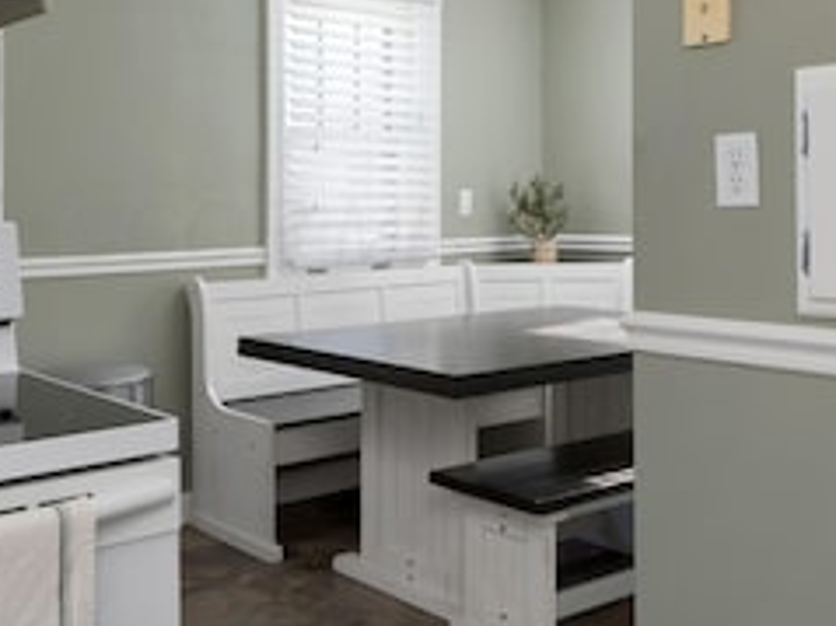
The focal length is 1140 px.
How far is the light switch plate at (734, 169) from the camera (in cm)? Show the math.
Edges: (736, 131), (738, 208)
Real size ~ 12.6 cm
Size in the image = sqrt((738 - 736)**2 + (208 - 131)**2) = 77 px
Depth = focal length * real size / size in the image = 1140 * 12.6 / 77 = 186.5 cm
